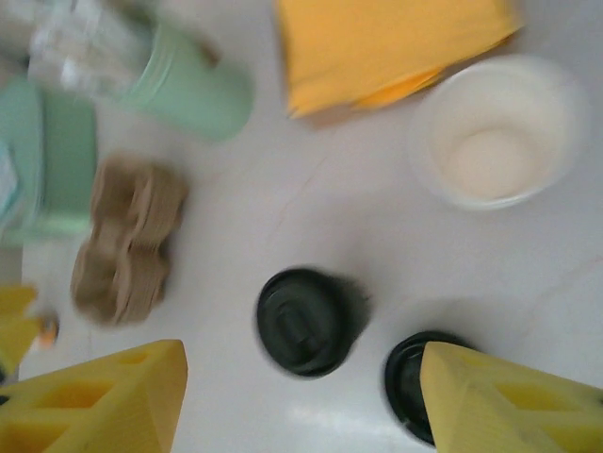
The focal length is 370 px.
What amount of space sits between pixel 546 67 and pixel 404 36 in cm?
12.9

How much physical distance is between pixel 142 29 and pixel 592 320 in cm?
45.3

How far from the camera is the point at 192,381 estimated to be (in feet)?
1.583

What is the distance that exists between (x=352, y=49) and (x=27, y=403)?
38.2cm

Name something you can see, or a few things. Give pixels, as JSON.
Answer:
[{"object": "paper cup", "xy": [494, 132]}]

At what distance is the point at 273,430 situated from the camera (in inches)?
16.73

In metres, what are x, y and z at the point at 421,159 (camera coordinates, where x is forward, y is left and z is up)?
(0.372, -0.123, 0.068)

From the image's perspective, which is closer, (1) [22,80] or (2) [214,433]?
(2) [214,433]

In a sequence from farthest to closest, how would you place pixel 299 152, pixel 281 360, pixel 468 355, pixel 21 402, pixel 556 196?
pixel 299 152 > pixel 556 196 > pixel 281 360 > pixel 468 355 > pixel 21 402

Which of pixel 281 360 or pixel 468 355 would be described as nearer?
pixel 468 355

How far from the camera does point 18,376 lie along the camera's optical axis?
66.2 cm

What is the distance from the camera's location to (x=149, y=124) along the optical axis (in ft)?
1.810

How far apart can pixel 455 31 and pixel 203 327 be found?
1.413 feet

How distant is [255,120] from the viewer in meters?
0.465

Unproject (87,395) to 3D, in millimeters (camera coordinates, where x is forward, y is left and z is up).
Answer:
(73, 42, -34)

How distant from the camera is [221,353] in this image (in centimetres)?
46.5

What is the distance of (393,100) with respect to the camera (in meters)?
0.356

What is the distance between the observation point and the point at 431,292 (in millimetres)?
359
